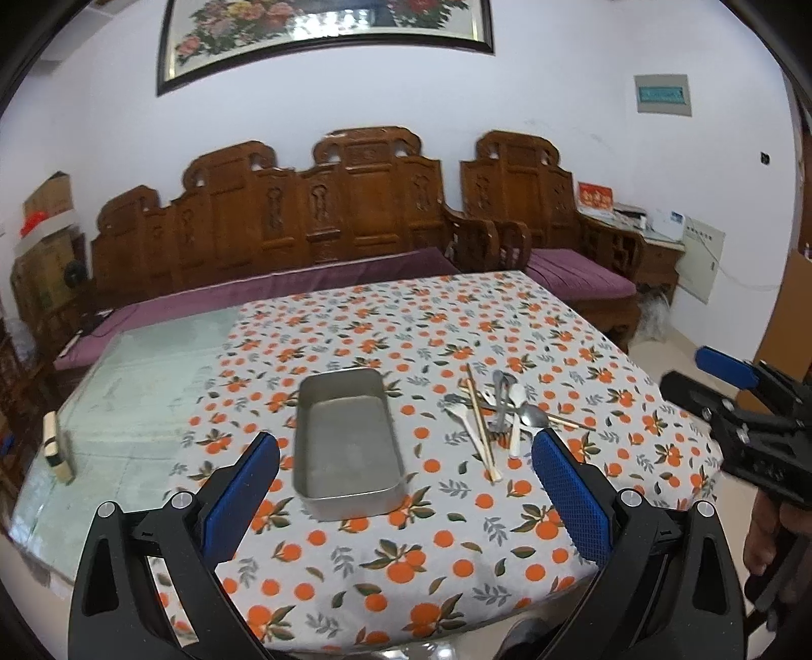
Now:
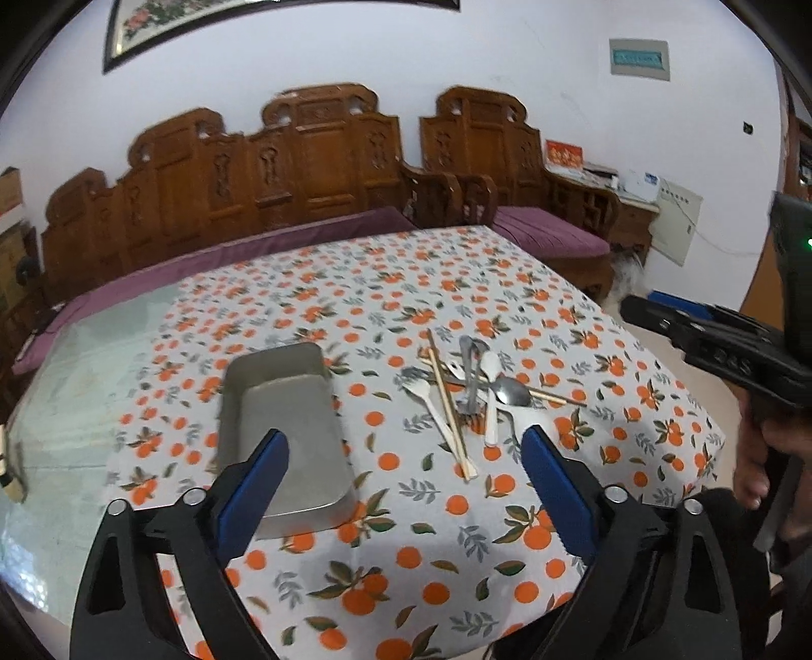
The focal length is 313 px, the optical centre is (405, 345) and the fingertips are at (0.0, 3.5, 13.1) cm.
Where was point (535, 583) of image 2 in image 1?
[543, 565]
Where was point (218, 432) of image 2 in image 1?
[292, 437]
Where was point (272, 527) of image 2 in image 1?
[333, 512]
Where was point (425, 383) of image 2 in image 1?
[463, 407]
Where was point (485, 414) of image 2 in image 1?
[511, 433]
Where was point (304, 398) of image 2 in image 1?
[363, 414]
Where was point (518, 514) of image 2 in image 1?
[532, 510]
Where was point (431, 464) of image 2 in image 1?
[465, 469]
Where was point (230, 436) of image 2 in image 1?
[300, 441]
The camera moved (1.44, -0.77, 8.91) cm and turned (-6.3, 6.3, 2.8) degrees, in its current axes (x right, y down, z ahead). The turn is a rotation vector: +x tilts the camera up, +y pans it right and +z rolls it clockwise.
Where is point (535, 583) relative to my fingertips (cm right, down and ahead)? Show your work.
In image 1: (543, 565)
Lens distortion: too large to triangulate
Depth by eye: about 19.3 cm
Right of the camera: about 11.2 cm
Down from the camera: about 20.4 cm
From the fingertips = (right, down, depth) - fingertips = (11.2, 20.4, 19.3) - (0.0, 3.5, 13.1) = (11.2, 16.9, 6.2) cm
Between the fingers? no
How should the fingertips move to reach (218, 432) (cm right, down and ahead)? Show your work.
In image 1: (292, 437)
Lens distortion: too large to triangulate
Depth by eye: about 25.8 cm
Right of the camera: about -18.2 cm
Down from the camera: about 8.5 cm
From the fingertips = (right, down, depth) - fingertips = (-18.2, 8.5, 25.8) - (0.0, 3.5, 13.1) = (-18.2, 5.0, 12.7) cm
Between the fingers? no
